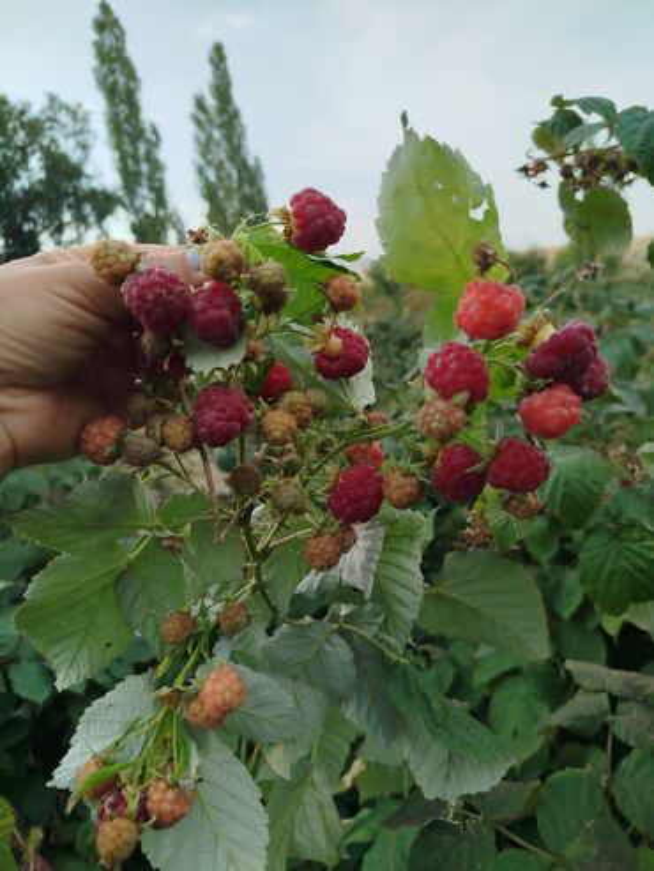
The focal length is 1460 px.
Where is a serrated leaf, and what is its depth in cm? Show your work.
Location: (76, 613)
Endpoints: (64, 688), (89, 552)
Apparent size = sqrt((89 - 64)^2 + (688 - 552)^2) = 138 px
Physical size: about 4.5 cm
Depth = focal length * physical size / apparent size = 1460 * 4.5 / 138 = 47.6 cm
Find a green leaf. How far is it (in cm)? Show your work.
Location: (433, 219)
Endpoints: (423, 138), (449, 334)
Apparent size = sqrt((449 - 423)^2 + (334 - 138)^2) = 198 px
Physical size: about 6.5 cm
Depth = focal length * physical size / apparent size = 1460 * 6.5 / 198 = 47.9 cm
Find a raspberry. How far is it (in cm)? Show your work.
Location: (490, 310)
Endpoints: (455, 320), (524, 299)
Apparent size = sqrt((524 - 455)^2 + (320 - 299)^2) = 72 px
Physical size: about 2.1 cm
Depth = focal length * physical size / apparent size = 1460 * 2.1 / 72 = 42.6 cm
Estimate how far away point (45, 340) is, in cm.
50.3
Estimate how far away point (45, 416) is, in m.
0.542
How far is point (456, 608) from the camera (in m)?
0.495
